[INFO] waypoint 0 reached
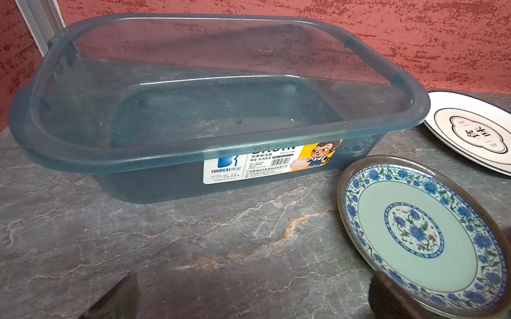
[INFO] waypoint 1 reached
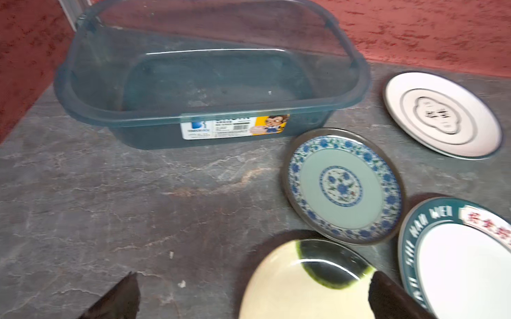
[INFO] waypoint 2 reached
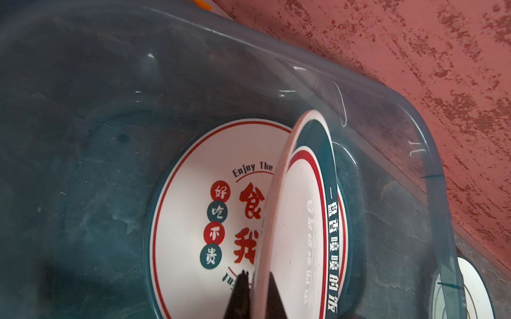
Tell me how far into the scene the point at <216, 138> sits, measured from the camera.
Approx. 7.8 inches.

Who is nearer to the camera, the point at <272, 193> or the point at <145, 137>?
The point at <272, 193>.

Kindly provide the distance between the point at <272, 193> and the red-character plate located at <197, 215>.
Approx. 4.6 inches.

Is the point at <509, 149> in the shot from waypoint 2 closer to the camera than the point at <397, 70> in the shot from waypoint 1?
Yes.

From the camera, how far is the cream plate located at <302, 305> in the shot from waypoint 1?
Approx. 8.8 inches.

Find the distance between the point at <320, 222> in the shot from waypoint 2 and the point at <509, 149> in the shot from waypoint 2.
Approx. 10.4 inches.

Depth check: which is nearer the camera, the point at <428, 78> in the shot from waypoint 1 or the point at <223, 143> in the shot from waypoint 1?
The point at <223, 143> in the shot from waypoint 1.

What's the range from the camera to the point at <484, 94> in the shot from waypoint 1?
Approx. 17.3 inches.

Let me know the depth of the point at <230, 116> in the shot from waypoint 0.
Approx. 12.1 inches.

